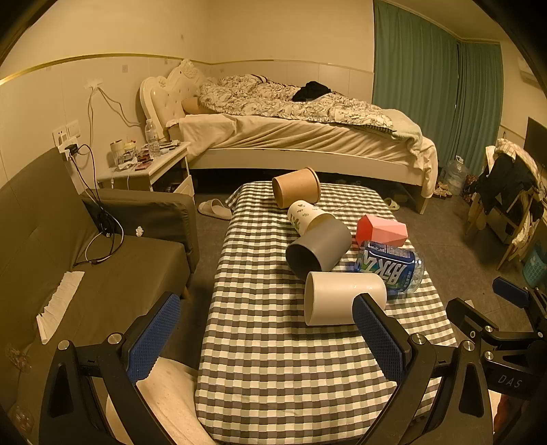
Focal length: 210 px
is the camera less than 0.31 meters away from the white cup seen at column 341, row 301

Yes.

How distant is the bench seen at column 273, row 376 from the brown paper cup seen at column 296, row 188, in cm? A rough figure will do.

About 36 centimeters.

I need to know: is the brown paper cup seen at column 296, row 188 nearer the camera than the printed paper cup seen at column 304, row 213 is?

No.

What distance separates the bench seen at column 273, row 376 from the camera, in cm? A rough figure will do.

The bench seen at column 273, row 376 sits about 21 centimeters away.

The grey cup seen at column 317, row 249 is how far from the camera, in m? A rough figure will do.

0.29 meters.

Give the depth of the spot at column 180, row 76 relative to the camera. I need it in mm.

Its depth is about 1324 millimeters.

